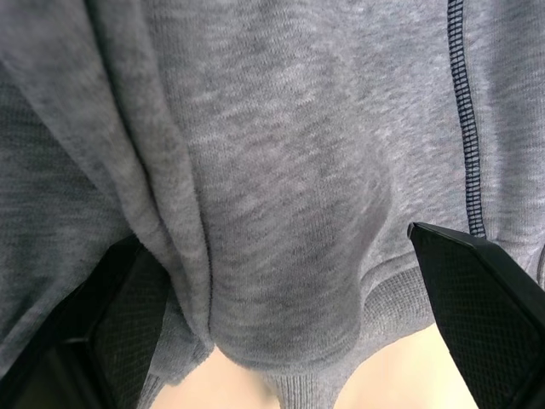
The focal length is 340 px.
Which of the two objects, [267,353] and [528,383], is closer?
[528,383]

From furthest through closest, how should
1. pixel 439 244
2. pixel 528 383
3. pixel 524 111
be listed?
pixel 524 111 > pixel 439 244 > pixel 528 383

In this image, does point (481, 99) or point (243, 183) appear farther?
point (481, 99)

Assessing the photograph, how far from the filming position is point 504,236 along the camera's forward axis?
13.7cm

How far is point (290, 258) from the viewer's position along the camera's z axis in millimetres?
83

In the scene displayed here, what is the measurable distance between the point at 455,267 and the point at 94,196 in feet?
0.272

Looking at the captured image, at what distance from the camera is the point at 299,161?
0.079 m

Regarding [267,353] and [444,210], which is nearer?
[267,353]

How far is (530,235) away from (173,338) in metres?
0.140

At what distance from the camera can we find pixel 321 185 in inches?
3.29

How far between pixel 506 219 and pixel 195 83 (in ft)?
0.438

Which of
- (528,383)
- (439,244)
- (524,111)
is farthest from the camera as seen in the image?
(524,111)

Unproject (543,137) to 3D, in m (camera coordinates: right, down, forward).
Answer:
(0.099, -0.024, 0.120)

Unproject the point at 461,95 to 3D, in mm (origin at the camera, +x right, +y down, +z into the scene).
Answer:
(69, -39, 119)

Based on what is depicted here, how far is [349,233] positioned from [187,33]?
0.062 meters

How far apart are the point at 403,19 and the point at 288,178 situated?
0.222 feet

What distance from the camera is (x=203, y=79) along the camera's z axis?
6.6cm

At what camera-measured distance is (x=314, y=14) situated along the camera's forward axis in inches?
2.98

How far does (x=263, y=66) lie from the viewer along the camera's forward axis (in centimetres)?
7.2

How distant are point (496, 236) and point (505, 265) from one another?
0.283 feet

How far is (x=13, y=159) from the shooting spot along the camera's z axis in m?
0.072

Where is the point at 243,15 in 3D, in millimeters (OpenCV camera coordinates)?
(-5, -39, 69)

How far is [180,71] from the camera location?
0.063m
